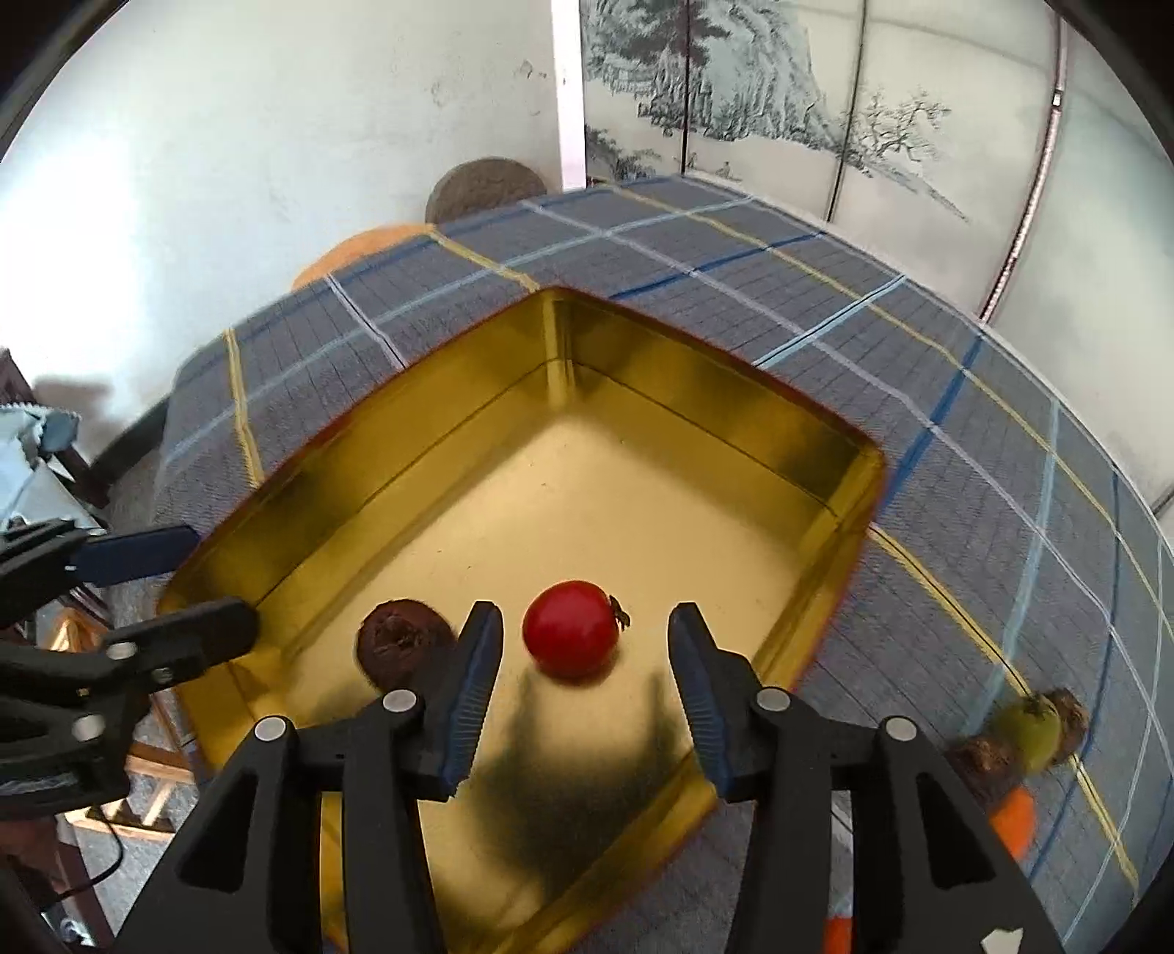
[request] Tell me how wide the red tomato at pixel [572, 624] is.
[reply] 3 cm
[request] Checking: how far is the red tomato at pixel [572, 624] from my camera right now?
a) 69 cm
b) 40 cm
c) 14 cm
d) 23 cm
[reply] c
